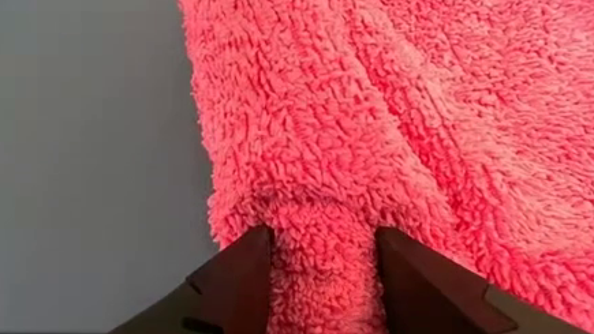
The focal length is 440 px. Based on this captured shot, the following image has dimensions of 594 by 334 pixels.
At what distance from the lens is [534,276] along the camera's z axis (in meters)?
0.111

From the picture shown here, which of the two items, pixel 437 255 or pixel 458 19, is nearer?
pixel 437 255

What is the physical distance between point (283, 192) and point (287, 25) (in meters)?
0.048

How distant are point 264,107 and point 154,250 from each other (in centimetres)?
4.9

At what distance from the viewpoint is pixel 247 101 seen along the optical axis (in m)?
0.116

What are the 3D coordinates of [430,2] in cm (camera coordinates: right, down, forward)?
(4.4, -5.4, 14.7)

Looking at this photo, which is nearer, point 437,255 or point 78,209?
point 437,255

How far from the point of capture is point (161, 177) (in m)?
0.126

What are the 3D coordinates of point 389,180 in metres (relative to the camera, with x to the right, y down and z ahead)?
(0.023, 0.003, 0.111)

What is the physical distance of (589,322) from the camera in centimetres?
10.6

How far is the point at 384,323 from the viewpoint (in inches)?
3.89

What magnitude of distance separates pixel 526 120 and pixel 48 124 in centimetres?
14.6

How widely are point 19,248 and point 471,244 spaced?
0.122 meters

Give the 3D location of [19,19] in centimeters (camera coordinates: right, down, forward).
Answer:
(-9.8, -5.2, 15.2)

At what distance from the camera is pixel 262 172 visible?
0.109 metres

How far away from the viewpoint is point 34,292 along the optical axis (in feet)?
0.375

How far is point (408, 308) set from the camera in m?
0.084

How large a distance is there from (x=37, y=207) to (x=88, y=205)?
0.015 m

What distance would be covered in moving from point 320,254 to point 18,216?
8.8 cm

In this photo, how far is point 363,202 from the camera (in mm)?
109

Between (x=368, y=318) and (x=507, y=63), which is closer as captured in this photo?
(x=368, y=318)
